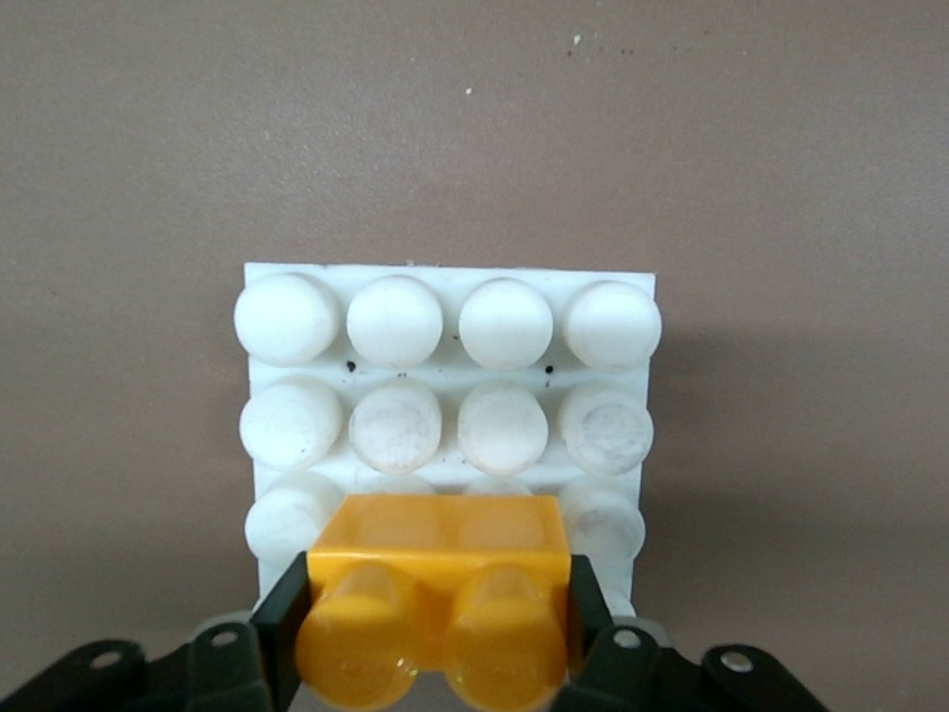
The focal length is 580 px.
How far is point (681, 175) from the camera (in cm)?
17.9
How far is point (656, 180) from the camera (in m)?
0.18
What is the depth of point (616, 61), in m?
0.17
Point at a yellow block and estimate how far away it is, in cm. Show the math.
Position in the image: (426, 582)
Edges: (316, 601), (566, 604)
Apparent span = sqrt((566 - 316)**2 + (604 - 601)**2) = 250 px
Real span ~ 5.7 cm
Depth = focal length * real span / apparent span = 580 * 5.7 / 250 = 13.2 cm
